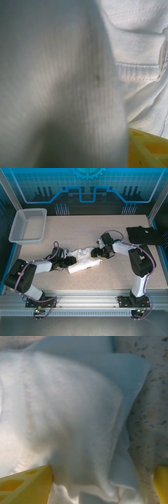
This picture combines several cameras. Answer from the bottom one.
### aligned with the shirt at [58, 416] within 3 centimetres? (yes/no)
No.

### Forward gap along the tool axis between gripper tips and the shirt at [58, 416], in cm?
Something like 0.8 centimetres.

